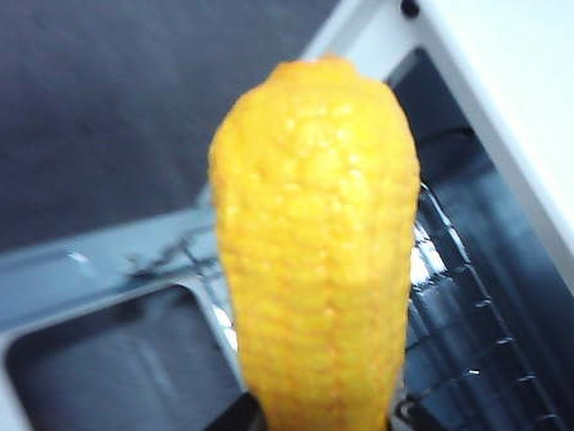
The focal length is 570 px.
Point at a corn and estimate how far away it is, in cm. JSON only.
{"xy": [313, 272], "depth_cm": 9.6}
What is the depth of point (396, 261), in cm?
10.3
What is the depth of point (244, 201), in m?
0.096
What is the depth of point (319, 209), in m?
0.092
